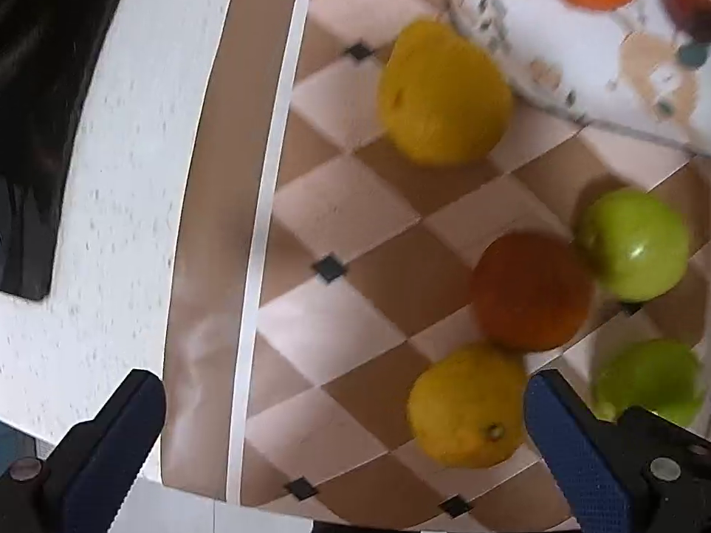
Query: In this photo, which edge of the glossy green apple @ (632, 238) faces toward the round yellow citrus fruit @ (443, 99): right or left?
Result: left
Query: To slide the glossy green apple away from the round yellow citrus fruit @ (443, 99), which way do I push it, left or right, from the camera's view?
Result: right
